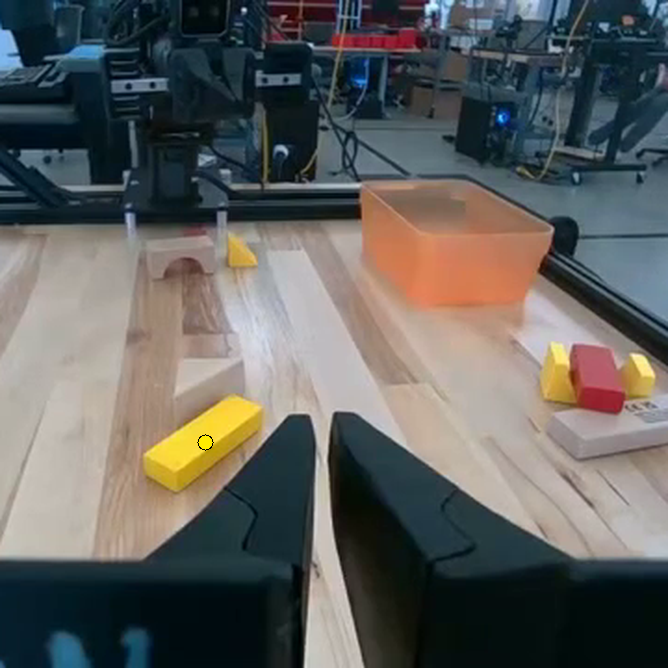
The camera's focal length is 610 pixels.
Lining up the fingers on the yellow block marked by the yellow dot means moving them 4.4 cm to the left and 11.4 cm down.
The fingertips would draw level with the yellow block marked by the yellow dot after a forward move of 19.4 cm.
